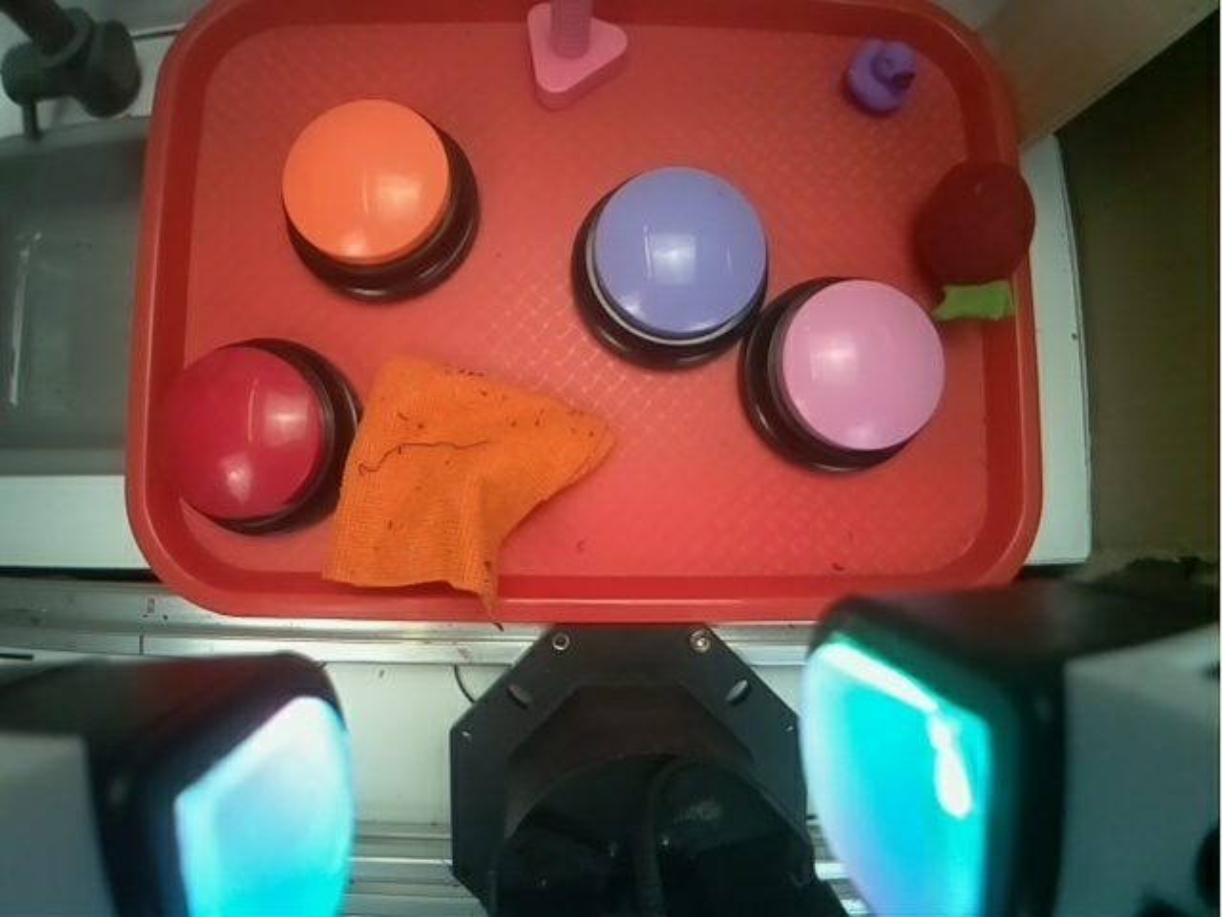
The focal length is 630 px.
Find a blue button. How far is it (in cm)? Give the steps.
Location: (674, 256)
Opposite edges: (674, 167), (674, 354)
Size in pixels = 354 - 167 = 187 px
Physical size ≈ 7.8 cm
Distance from the camera = focal length × physical size / size in pixels = 630 × 7.8 / 187 = 26.3 cm
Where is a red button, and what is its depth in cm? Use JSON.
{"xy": [249, 432], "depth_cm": 24.6}
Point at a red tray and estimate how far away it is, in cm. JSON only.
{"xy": [802, 526], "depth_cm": 29.0}
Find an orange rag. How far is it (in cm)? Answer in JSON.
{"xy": [453, 472], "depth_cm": 26.1}
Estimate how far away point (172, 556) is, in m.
0.27
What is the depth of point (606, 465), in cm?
28.8
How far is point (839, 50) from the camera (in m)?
0.30
